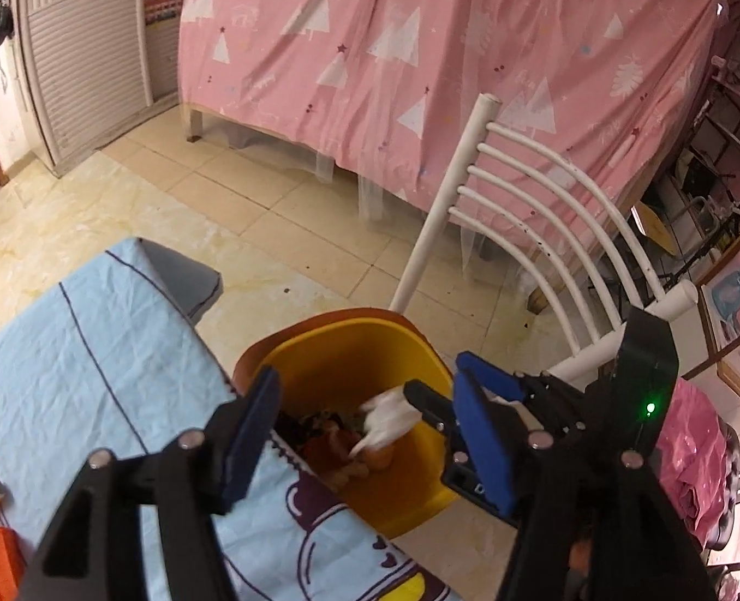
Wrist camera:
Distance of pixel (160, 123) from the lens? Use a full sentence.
Pixel (160, 123) appears at a camera distance of 159.4 centimeters.

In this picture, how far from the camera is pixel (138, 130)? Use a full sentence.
The distance from the camera to pixel (138, 130) is 153.0 centimeters.

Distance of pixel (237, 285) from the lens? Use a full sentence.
Pixel (237, 285) appears at a camera distance of 111.6 centimeters.

